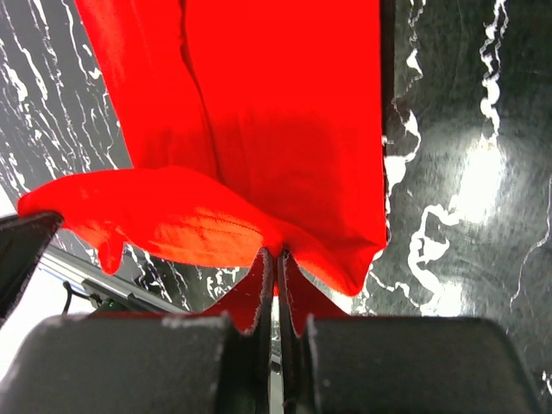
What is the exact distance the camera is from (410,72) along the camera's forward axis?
0.587 feet

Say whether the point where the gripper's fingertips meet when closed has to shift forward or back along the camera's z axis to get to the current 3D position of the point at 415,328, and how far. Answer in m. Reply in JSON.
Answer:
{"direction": "back", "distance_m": 0.116}

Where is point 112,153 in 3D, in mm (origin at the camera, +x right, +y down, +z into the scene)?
(-181, -62, 365)

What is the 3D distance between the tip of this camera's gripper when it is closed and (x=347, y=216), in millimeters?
106

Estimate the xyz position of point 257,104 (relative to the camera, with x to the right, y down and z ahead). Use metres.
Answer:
(-0.015, -0.073, 0.231)

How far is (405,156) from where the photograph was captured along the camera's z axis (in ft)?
0.664

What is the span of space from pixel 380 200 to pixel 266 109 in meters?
0.098

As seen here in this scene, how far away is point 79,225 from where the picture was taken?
258 millimetres

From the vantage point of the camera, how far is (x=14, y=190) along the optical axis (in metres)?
0.579

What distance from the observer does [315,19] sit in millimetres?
185

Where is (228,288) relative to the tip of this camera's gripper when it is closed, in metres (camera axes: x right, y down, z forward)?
(-0.056, 0.068, 0.230)

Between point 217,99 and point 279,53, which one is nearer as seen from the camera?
point 279,53

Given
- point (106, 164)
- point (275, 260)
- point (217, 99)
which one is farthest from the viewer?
point (106, 164)

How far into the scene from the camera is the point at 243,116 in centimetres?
24.2

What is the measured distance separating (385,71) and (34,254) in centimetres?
26.4

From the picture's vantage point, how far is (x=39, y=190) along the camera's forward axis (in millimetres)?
244

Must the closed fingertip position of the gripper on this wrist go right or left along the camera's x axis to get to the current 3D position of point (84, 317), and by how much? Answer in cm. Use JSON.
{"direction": "left", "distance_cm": 1.8}

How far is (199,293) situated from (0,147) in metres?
0.398

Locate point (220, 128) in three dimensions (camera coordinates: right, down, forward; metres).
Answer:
(-0.045, -0.063, 0.258)

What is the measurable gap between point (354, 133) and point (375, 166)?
0.025m

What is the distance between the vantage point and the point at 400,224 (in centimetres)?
22.7

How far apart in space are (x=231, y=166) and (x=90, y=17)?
0.542ft

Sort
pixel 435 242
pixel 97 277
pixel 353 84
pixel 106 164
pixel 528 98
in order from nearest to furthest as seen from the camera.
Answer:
pixel 528 98 → pixel 353 84 → pixel 435 242 → pixel 106 164 → pixel 97 277

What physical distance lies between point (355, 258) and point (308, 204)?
0.172ft

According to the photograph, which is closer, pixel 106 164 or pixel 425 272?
pixel 425 272

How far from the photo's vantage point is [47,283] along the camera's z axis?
74.0cm
